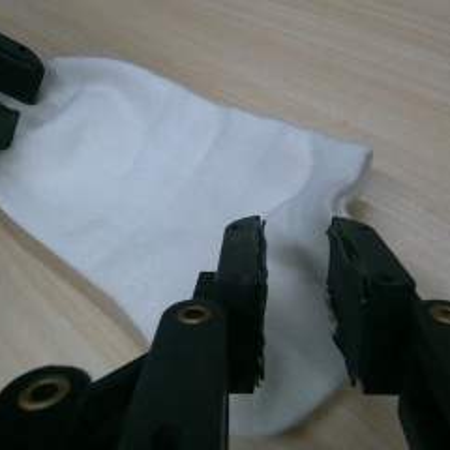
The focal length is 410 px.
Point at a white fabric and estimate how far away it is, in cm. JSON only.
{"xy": [137, 164], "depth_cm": 16.2}
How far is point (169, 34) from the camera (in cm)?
20.1
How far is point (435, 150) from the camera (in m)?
0.143
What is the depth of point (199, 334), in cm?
6.4
